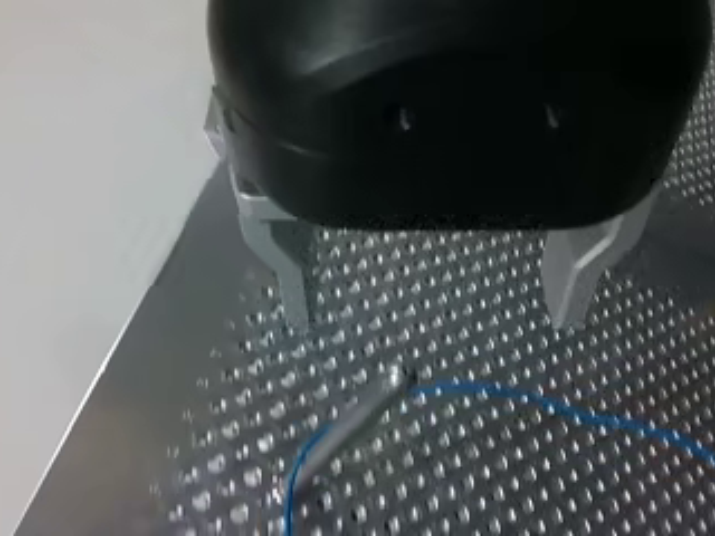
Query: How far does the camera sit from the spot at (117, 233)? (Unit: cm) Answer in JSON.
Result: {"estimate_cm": 40.4}
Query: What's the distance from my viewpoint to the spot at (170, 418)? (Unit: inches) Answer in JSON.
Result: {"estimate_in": 14.0}
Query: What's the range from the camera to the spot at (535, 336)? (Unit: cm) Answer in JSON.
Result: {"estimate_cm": 47.1}
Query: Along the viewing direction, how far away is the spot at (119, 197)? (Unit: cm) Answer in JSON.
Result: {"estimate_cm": 41.9}
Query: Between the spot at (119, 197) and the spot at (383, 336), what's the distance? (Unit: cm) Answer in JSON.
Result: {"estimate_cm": 18.2}
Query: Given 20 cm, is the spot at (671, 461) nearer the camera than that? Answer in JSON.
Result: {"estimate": false}
